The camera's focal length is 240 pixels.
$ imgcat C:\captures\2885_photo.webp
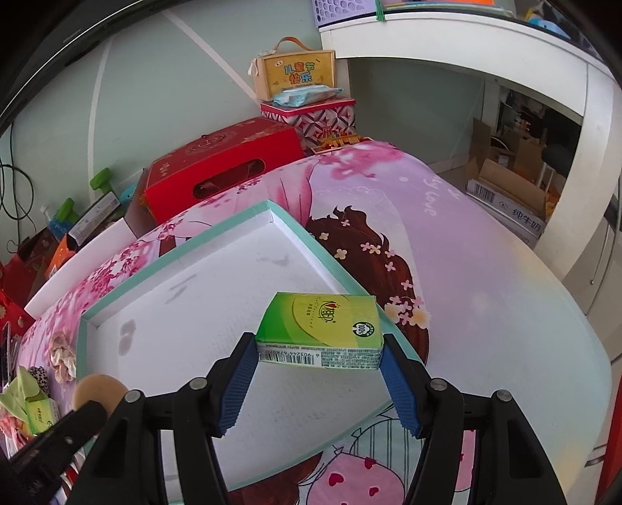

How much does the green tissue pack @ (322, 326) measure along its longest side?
6.1 cm
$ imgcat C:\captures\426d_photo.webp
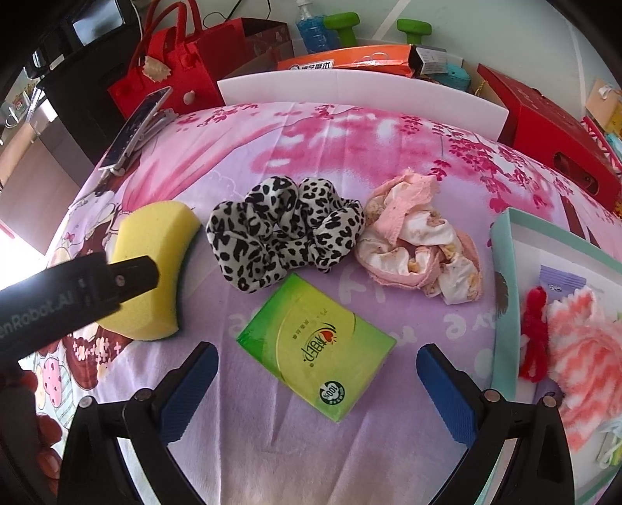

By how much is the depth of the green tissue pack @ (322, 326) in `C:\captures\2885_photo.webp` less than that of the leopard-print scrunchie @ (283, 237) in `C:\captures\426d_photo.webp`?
2.8 cm
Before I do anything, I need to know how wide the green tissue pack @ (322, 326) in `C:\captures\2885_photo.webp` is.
3.8 cm
